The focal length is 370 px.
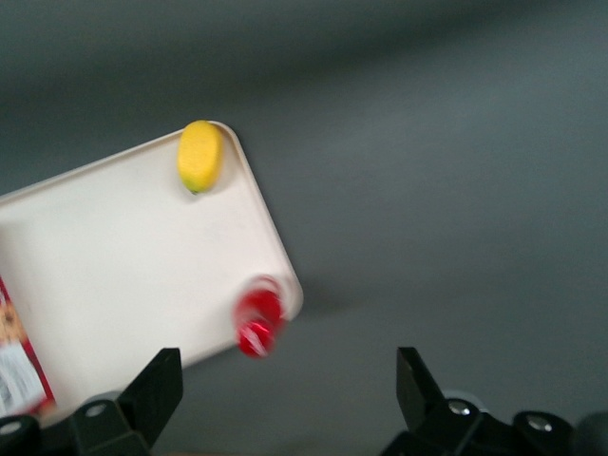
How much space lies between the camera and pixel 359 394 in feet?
1.582

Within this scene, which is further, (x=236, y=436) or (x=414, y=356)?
(x=236, y=436)

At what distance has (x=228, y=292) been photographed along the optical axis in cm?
46.3

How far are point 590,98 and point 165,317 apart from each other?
25.49 inches

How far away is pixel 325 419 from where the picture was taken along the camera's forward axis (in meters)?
0.480

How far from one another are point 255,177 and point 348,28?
0.758 ft

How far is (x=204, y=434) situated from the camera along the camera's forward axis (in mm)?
463

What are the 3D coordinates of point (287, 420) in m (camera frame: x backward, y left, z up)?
(-0.475, 0.027, -0.251)

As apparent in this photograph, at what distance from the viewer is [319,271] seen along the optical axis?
1.552 ft

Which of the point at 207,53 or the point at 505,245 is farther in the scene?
the point at 505,245

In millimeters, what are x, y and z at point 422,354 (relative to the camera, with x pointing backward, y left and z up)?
(-487, -152, -169)

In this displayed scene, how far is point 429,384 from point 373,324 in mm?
384

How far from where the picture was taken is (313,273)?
0.472 meters

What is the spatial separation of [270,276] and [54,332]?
0.881ft

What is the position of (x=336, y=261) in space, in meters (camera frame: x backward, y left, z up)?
(-0.475, -0.037, -0.043)

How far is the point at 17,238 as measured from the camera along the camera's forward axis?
436mm

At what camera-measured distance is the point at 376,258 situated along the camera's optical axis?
0.480m

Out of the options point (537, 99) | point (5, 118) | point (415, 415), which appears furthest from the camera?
point (537, 99)

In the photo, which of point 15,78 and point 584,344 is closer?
point 15,78

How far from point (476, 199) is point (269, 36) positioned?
347mm

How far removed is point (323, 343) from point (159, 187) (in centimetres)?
28.7

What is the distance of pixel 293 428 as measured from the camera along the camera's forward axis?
0.476 metres

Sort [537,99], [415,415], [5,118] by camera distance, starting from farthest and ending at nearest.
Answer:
[537,99]
[5,118]
[415,415]
